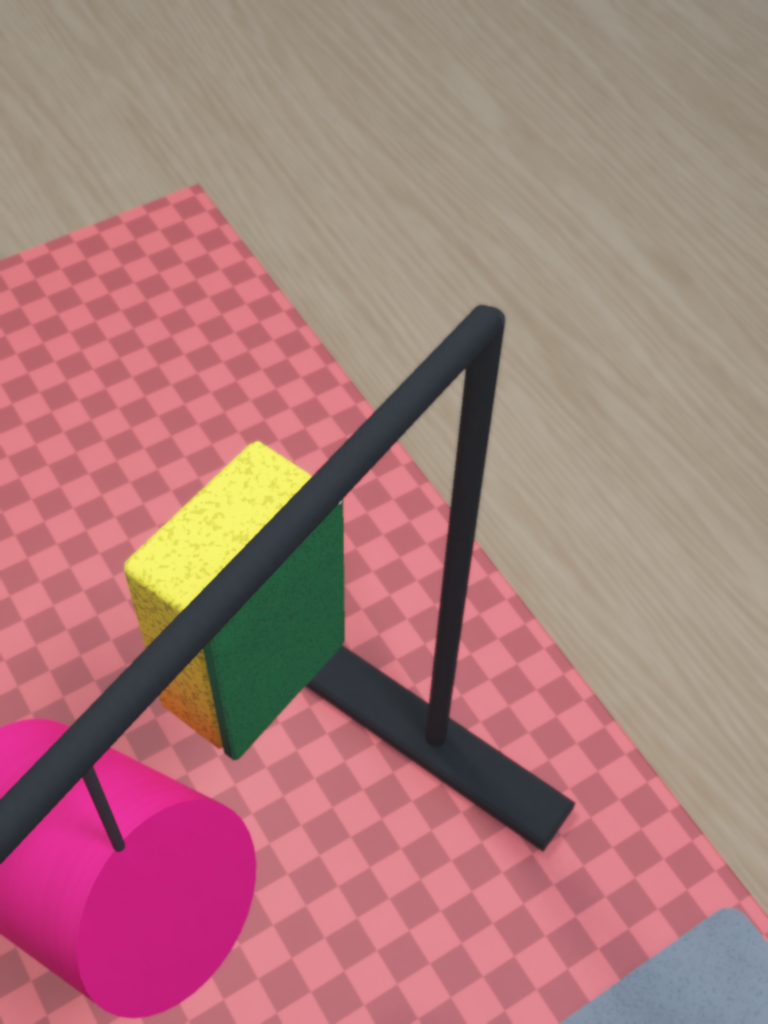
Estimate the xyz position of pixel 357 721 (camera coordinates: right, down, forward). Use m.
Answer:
(-0.015, 0.115, 0.714)

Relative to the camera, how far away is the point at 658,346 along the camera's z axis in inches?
80.45

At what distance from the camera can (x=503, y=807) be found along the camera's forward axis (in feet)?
2.23

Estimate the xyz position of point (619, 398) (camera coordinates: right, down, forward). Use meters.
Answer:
(0.359, -0.173, 1.983)

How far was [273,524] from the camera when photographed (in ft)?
1.23

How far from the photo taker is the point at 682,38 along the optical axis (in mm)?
2485

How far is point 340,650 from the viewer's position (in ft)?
2.39

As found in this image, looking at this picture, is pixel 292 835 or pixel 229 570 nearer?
pixel 229 570

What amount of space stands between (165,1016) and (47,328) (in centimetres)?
45.9

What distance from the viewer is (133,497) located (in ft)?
2.62

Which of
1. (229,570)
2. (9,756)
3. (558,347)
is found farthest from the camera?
(558,347)

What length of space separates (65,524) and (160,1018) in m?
0.30

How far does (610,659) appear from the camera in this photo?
1730 millimetres

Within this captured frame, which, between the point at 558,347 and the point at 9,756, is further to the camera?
the point at 558,347

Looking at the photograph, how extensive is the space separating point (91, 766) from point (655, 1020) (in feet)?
1.31

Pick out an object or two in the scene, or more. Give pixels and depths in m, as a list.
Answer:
- mug (130,898): 0.406 m

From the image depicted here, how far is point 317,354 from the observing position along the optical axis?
0.87 m

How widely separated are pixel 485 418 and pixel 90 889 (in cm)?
20.6
